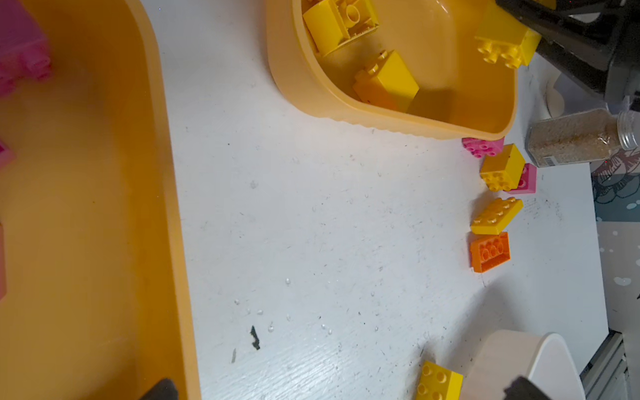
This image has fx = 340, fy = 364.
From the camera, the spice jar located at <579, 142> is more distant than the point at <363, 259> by eleven centimetres.
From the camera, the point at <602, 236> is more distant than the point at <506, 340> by twenty-eight centimetres.
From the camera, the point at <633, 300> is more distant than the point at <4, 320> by forty-five centimetres.
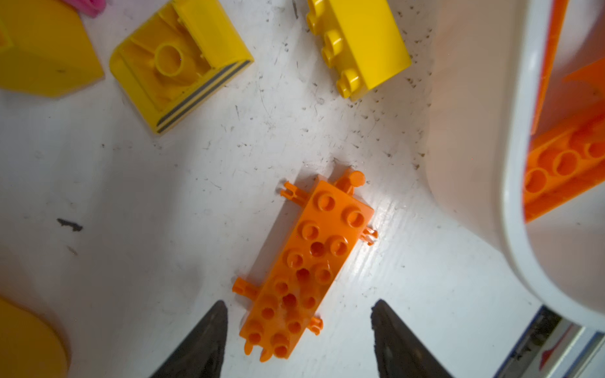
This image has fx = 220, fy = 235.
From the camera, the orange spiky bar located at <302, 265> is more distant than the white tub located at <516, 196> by five centimetres.
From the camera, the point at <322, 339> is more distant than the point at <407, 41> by three centimetres.
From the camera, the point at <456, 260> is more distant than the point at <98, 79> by two centimetres.
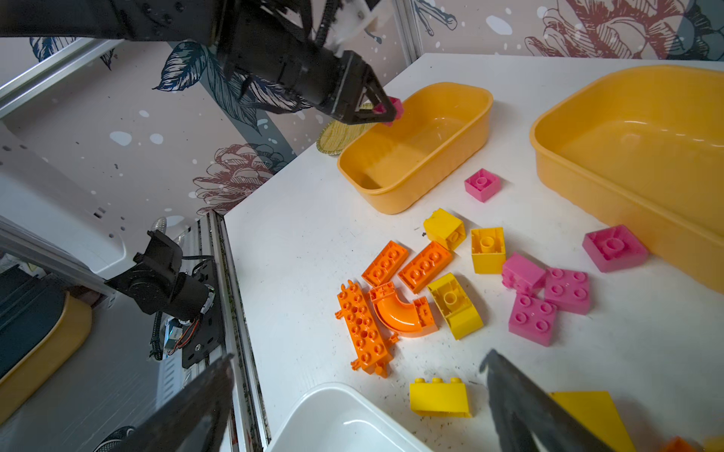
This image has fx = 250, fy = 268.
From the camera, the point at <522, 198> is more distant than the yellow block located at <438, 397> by eleven centimetres.
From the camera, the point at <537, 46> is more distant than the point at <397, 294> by nineteen centimetres.
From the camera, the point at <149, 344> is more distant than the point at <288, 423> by twenty-four centimetres.
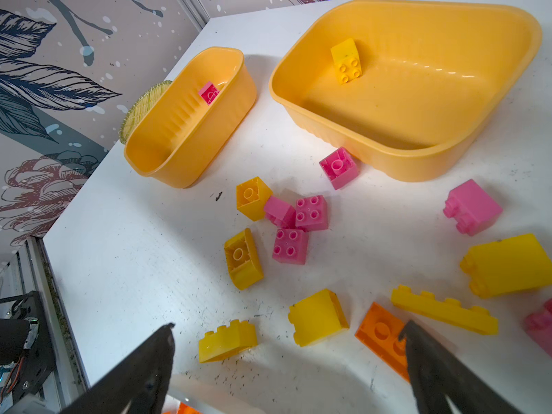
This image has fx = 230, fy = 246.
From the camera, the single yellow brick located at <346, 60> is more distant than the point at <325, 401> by ten centimetres.
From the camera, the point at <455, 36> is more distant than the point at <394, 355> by five centimetres.
